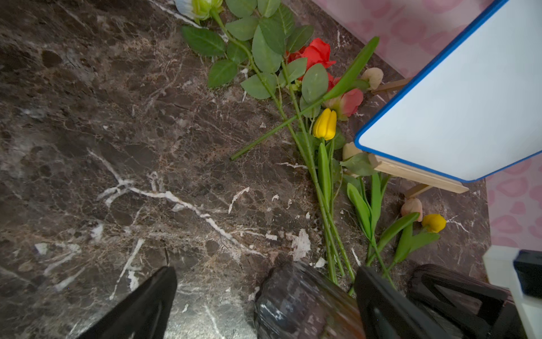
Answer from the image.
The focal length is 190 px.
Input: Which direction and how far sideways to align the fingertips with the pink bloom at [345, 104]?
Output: 135 mm right.
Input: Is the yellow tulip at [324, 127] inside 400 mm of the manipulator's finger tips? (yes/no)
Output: yes
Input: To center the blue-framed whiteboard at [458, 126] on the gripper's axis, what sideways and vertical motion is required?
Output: In the gripper's own frame, pointing the fingers straight at the blue-framed whiteboard at [458, 126] calls for a shift of 233 mm right and 28 mm up.
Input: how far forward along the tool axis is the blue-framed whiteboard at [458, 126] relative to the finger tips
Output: 163 mm.
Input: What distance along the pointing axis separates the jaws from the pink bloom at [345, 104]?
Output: About 267 mm.
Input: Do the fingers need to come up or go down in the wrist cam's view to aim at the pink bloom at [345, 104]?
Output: Shift up, then it points at the pink bloom at [345, 104].
